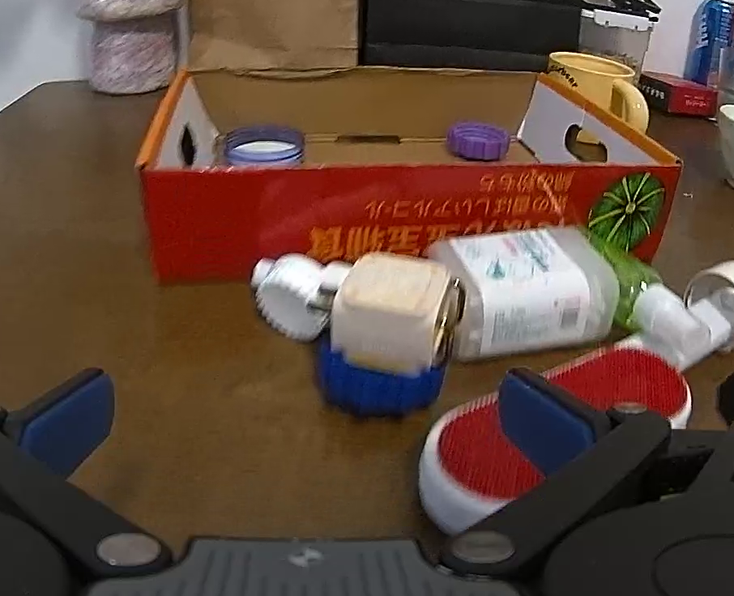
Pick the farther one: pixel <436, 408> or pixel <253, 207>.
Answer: pixel <253, 207>
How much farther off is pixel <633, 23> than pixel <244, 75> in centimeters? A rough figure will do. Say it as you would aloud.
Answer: fourteen centimetres
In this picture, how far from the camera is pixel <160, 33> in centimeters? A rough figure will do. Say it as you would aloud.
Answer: sixty-two centimetres
